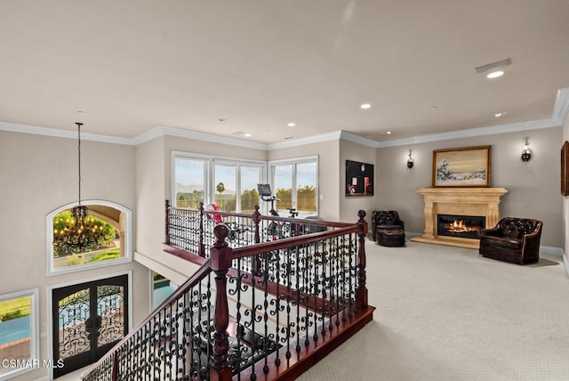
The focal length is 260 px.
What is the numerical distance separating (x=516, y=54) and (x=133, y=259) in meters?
8.82

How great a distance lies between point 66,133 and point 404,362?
7.97 m

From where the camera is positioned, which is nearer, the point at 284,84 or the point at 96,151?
the point at 284,84

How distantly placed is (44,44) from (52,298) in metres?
6.20

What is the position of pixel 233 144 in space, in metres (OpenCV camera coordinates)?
(-1.47, -1.32, 7.49)

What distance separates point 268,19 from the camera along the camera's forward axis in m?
2.21

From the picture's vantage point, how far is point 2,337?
18.8 ft

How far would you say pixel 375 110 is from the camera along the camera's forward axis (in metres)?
4.85

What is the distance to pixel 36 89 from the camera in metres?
3.70

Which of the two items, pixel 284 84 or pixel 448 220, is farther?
pixel 448 220

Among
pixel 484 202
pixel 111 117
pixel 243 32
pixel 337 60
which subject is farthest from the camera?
pixel 484 202

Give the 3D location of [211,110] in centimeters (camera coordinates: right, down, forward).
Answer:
(-134, -146, 478)

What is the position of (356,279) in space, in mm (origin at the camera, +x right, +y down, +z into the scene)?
(791, 987, 2881)

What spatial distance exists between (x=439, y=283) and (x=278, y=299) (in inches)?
120

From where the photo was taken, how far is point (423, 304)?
3.19 m

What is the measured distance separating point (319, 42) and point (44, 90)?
395cm

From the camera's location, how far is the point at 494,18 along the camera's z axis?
219 centimetres

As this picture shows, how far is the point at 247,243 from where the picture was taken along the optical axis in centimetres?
488

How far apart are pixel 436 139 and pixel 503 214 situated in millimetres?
2352

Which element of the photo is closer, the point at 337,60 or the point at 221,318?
the point at 221,318

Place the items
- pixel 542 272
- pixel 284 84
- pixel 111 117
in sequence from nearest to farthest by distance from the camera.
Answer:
pixel 284 84 < pixel 542 272 < pixel 111 117

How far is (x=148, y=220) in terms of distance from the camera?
679 centimetres

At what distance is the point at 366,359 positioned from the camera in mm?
2182
